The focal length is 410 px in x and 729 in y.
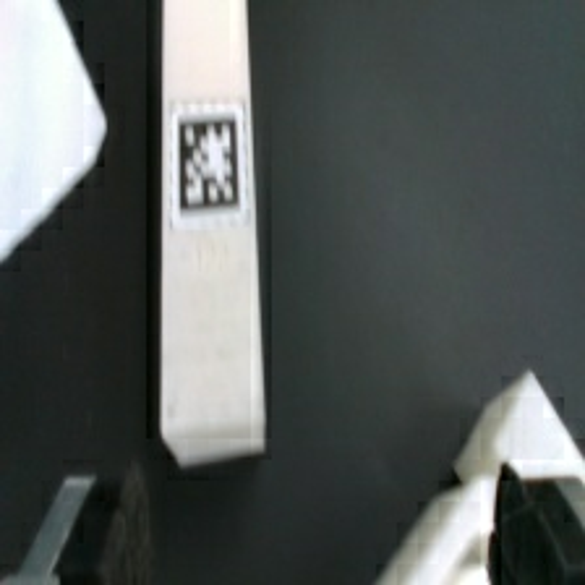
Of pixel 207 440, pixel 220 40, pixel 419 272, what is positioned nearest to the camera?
pixel 207 440

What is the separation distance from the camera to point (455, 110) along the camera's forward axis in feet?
0.62

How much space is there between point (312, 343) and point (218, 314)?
4.5cm

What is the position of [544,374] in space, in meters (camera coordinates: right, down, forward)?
(0.100, 0.020, 0.167)

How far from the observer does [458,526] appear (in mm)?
121

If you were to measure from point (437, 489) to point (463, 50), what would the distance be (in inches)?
4.60

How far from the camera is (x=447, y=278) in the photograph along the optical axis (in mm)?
172

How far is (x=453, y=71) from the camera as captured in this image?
0.19 meters

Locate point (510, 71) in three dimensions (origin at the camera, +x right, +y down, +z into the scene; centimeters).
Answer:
(10.1, -5.8, 19.6)

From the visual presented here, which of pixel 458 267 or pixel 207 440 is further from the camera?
pixel 458 267

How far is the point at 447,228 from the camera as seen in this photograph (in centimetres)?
17.7

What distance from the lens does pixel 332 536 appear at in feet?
0.48

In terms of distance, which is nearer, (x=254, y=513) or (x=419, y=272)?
(x=254, y=513)

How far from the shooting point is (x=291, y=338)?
16.2 centimetres

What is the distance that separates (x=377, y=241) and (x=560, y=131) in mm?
95

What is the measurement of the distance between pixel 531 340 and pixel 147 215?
0.521ft

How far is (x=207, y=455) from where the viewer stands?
0.14m

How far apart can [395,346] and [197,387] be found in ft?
0.26

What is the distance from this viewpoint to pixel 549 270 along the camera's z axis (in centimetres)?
17.7

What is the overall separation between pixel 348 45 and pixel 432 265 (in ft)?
0.23

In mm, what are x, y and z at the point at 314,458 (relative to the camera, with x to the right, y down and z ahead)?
(7, 36, 153)

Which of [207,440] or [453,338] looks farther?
[453,338]

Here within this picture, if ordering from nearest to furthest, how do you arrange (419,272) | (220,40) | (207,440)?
(207,440)
(220,40)
(419,272)
